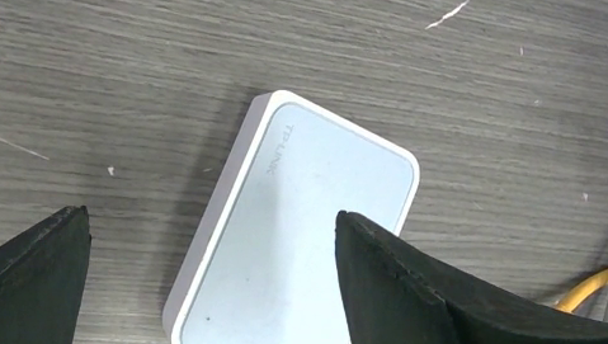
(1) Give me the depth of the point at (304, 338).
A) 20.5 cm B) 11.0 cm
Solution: A) 20.5 cm
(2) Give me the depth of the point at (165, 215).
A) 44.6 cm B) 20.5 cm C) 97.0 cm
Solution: B) 20.5 cm
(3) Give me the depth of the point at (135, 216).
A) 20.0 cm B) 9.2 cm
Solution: A) 20.0 cm
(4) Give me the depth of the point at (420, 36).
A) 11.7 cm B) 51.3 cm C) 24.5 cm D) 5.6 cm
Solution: C) 24.5 cm
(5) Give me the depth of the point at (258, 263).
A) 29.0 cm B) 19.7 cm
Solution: B) 19.7 cm
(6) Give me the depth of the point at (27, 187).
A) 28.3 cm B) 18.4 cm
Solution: B) 18.4 cm
